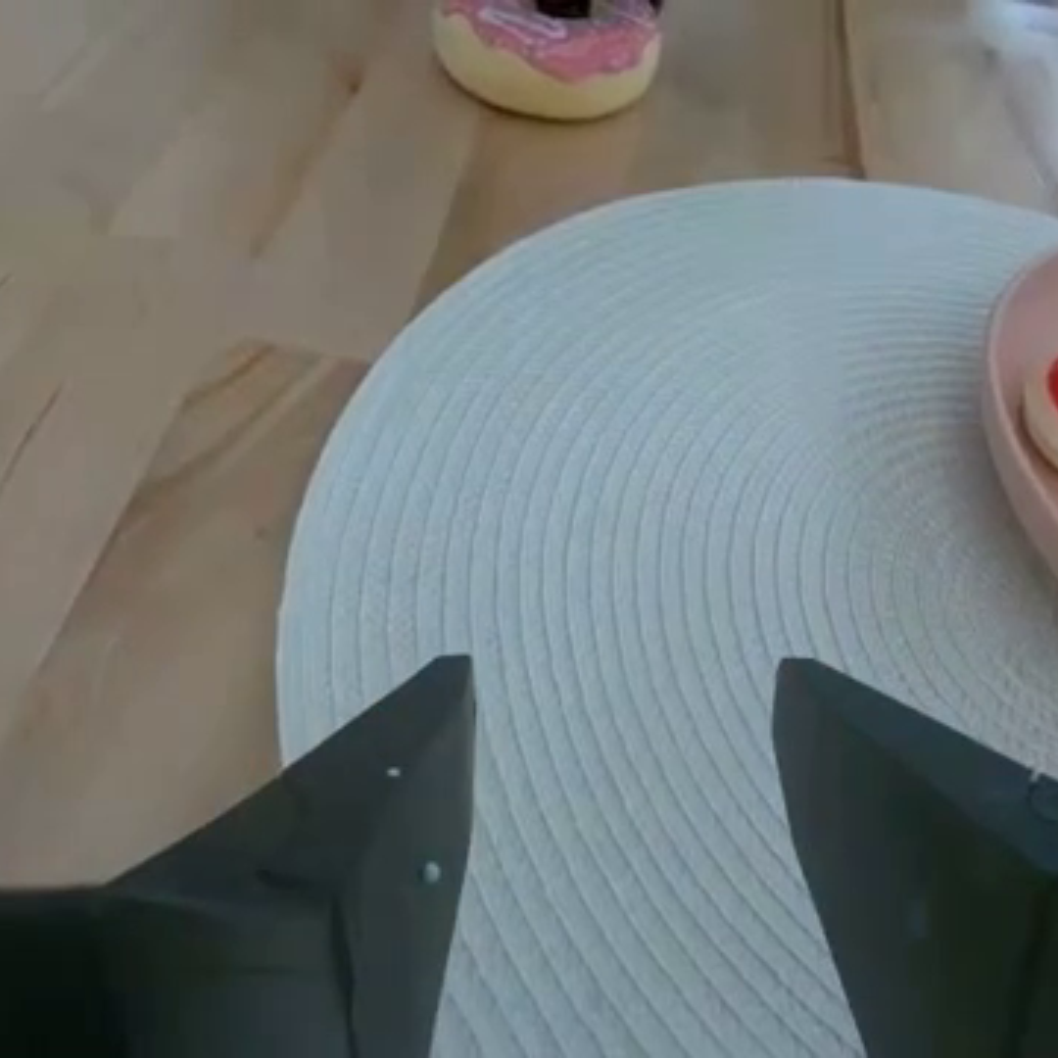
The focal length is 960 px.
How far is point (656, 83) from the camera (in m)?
0.365
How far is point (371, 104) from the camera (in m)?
0.328
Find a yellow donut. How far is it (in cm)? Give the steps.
Position in the image: (551, 69)
Opposite edges: (442, 60), (656, 60)
Span in pixels = 656 - 442 = 214 px
Physical span: about 7.6 cm
Distance from the camera = focal length * physical span / span in pixels = 960 * 7.6 / 214 = 34.1 cm
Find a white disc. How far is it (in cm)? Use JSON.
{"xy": [656, 489], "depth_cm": 23.2}
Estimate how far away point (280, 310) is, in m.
0.257
